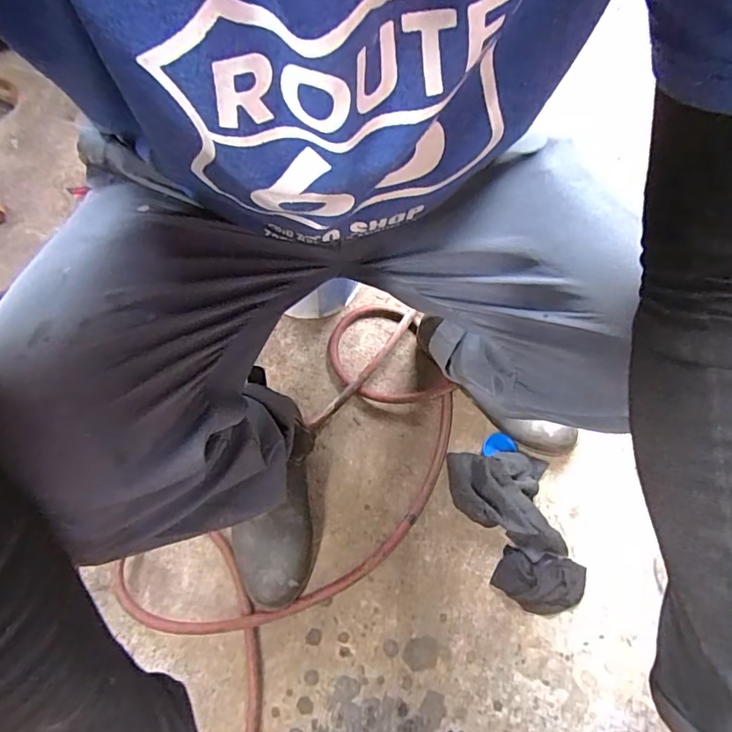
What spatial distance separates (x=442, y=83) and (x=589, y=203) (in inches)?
6.76

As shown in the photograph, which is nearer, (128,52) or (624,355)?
(128,52)

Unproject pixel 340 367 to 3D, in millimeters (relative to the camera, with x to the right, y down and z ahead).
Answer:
(-37, 2, 727)

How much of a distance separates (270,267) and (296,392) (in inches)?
14.04

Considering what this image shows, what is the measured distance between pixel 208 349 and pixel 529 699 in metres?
0.561

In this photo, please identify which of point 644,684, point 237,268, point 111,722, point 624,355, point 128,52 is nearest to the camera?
point 128,52

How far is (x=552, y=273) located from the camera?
319 millimetres

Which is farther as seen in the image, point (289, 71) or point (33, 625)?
point (33, 625)

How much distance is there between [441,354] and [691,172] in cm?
35.2

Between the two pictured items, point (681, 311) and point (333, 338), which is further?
point (333, 338)

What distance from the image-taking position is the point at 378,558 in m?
0.632

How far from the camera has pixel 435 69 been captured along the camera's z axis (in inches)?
7.40

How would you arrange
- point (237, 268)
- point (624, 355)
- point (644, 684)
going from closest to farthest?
point (624, 355), point (237, 268), point (644, 684)

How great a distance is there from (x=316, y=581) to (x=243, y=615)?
0.094 m

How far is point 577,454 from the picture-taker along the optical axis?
684 mm

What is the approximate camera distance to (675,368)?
23.2 centimetres

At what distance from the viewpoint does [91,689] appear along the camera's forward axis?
21.8 cm

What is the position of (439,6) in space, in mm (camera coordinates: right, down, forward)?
(25, -125, 173)

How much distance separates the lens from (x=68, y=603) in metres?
0.215

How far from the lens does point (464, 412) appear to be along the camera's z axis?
70.6cm

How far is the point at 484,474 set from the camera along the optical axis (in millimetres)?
635

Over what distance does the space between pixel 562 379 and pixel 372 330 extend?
1.445 ft

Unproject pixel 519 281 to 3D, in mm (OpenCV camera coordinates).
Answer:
(103, -57, 334)
